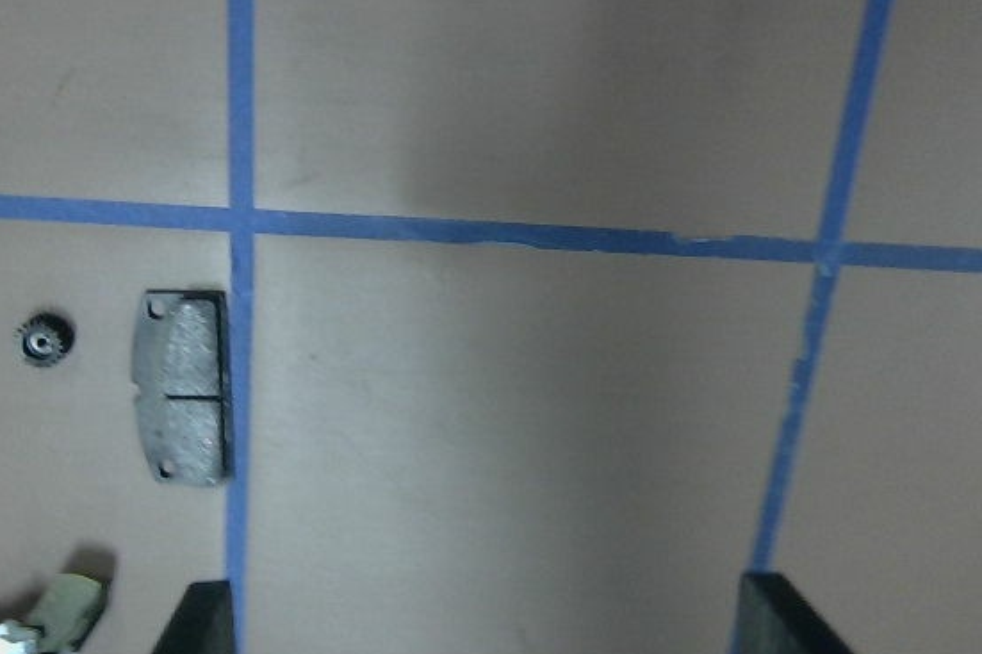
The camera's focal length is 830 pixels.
How far is the gear seen at x=45, y=339 beyond where the jaws currently end, along the gripper axis (centimetres)? Answer in JSON. -> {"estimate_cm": 26}
In order to align with the gear seen at x=45, y=339, should the arm translate left or right? Answer in JSON. -> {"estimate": "left"}
